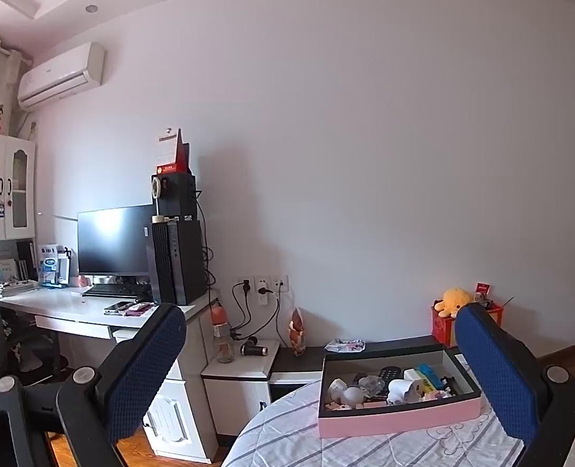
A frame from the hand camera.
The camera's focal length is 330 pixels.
The pink box at pixel x=397, y=422 and the white desk at pixel x=77, y=313 are 1.4 m apart.
The distance from the camera to pixel x=380, y=74 is 1.5 m.
For the white desk at pixel x=77, y=313 versus the pink box at pixel x=397, y=422, the deeper object is the white desk.
The distance from the camera to pixel x=434, y=332 is 1.5 m.
Seen from the camera, pixel x=197, y=306 lies at a depth of 1.4 m.
Comparing how far pixel x=98, y=316 and pixel x=504, y=233 are from the camera, the nearer is pixel x=98, y=316.
As the crow flies, pixel x=124, y=152 to pixel x=434, y=332 is 2.0 m.
